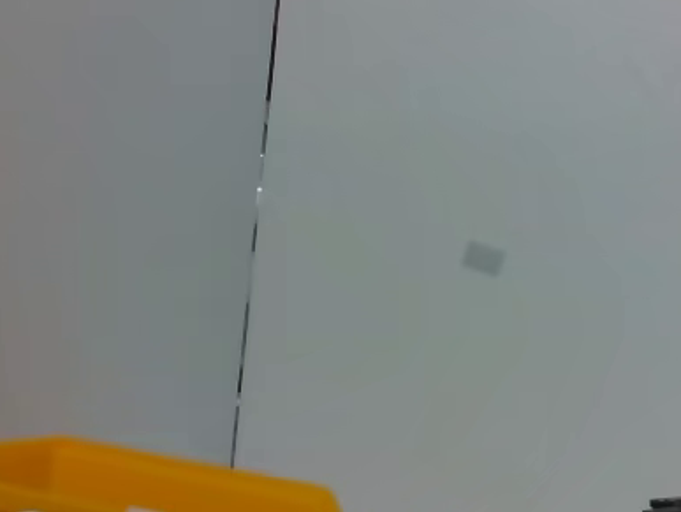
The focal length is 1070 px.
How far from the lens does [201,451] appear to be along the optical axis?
861 millimetres

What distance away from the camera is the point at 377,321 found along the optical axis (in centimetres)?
86.5

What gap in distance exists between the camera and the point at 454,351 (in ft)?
2.756

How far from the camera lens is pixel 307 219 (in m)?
0.896

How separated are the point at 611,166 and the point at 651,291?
0.318 ft

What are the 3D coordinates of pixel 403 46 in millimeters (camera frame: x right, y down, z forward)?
(50, -169, 881)

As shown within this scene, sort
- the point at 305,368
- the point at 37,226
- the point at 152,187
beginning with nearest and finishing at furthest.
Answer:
the point at 37,226, the point at 152,187, the point at 305,368

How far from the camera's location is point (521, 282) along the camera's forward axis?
2.713 feet

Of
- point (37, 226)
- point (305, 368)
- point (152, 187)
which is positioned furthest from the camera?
point (305, 368)

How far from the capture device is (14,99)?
65.1cm

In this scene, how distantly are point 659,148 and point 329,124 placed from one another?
25.9 centimetres

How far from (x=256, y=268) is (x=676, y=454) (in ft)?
1.187

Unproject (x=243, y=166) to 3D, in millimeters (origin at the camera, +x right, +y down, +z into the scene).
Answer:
(-81, -75, 895)

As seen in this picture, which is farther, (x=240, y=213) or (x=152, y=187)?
(x=240, y=213)

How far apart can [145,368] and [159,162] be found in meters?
0.153

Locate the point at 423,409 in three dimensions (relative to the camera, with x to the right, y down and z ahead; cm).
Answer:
(6.5, 12.1, 84.4)

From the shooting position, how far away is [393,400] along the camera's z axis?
0.854 m

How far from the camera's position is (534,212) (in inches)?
32.65

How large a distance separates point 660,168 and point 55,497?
533 millimetres

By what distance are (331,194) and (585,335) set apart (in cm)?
23.3

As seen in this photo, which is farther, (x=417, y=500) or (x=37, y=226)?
(x=417, y=500)

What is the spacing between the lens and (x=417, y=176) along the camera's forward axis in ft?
2.838

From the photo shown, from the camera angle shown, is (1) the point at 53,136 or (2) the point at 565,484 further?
(2) the point at 565,484
